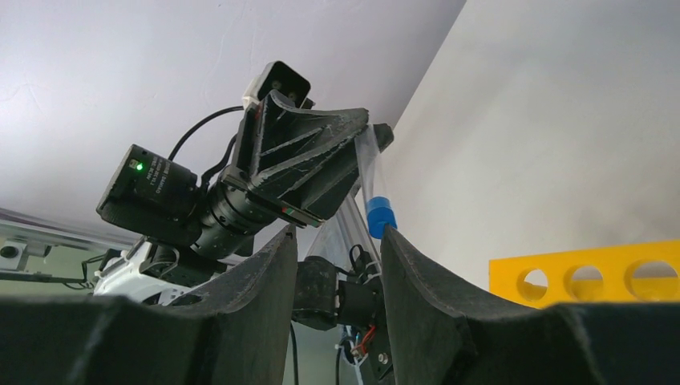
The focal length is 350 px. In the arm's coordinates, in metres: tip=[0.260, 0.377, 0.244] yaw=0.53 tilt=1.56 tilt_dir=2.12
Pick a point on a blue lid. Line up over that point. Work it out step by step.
Blue lid: at (381, 216)
Spot straight below the gripper: (558, 291)
Error right in the picture ≈ 0.011 m (as if seen from straight overhead; perspective puts the point's pixel left of the landing spot)
Error up in the picture ≈ 0.005 m
Picture right, in the arm's axes = (cos(yaw), sin(yaw)) = (cos(0.53), sin(0.53)) = (0.863, 0.506)
Picture up, in the arm's axes = (-sin(yaw), cos(yaw)) = (-0.506, 0.863)
Move = error right × picture right + error up × picture up = 0.011 × (0.863, 0.506) + 0.005 × (-0.506, 0.863) = (0.007, 0.010) m
New position = tip + move = (0.260, 0.377) + (0.007, 0.010) = (0.267, 0.387) m
Length of the move = √(0.007² + 0.010²) = 0.012 m
Already lined up (within 0.02 m)? 0.012 < 0.02, so yes
